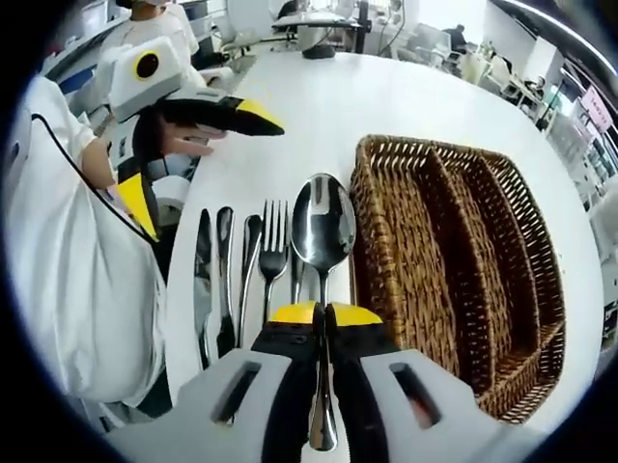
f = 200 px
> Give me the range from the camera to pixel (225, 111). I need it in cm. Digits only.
14.6
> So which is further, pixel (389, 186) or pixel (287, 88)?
pixel (287, 88)
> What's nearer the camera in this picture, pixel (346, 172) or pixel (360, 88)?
pixel (346, 172)
